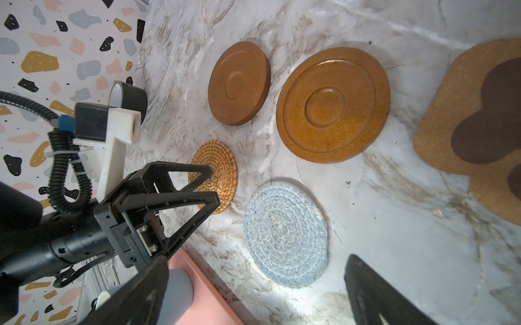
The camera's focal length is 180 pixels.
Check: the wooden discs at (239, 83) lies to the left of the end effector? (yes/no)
Yes.
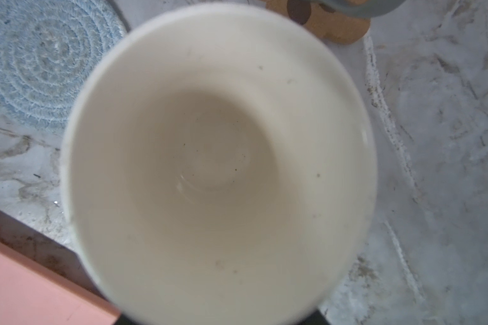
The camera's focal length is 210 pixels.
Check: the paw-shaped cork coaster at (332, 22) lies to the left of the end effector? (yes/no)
No.
